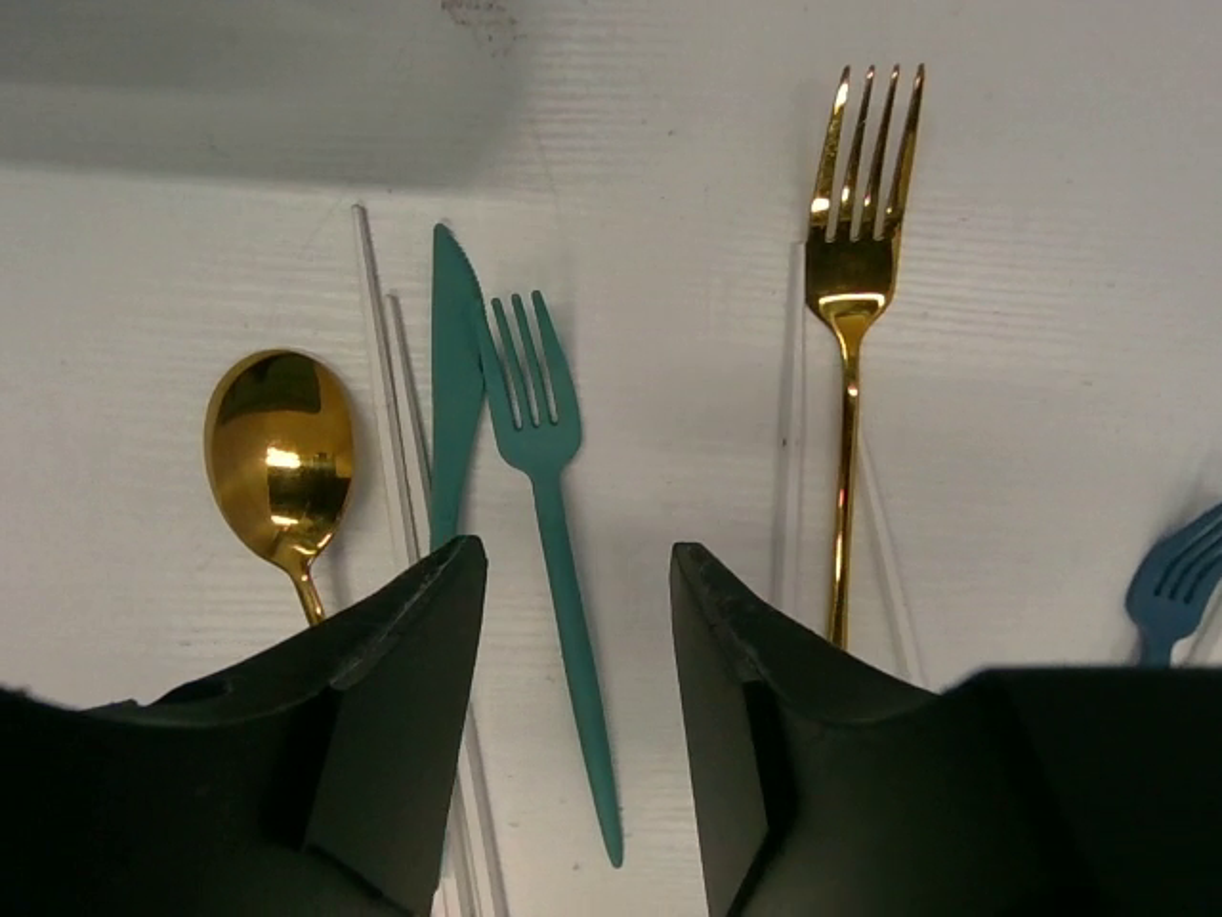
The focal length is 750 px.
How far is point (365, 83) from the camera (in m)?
0.176
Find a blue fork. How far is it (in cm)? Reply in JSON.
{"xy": [1177, 577], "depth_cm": 20.9}
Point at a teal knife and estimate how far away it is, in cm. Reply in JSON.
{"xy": [455, 287], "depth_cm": 18.8}
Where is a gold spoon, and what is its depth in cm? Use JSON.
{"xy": [277, 430], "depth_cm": 19.1}
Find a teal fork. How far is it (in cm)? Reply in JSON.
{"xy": [537, 425], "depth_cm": 19.8}
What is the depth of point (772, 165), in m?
0.182
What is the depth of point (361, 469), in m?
0.201
